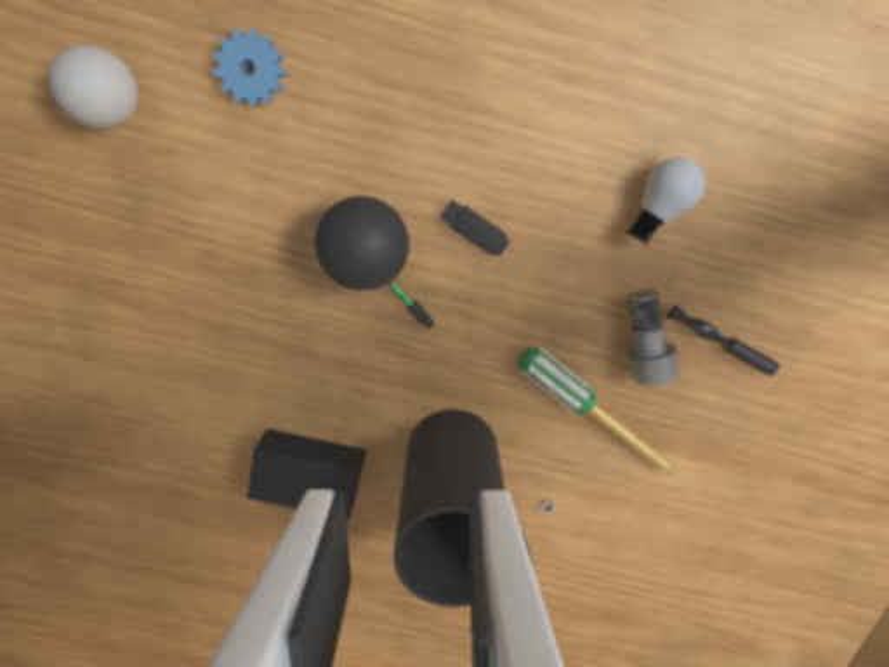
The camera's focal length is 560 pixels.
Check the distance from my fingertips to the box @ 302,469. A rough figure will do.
29 cm
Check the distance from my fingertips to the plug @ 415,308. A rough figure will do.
26 cm
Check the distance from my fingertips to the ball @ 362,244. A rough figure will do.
22 cm
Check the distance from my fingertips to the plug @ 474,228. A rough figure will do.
26 cm
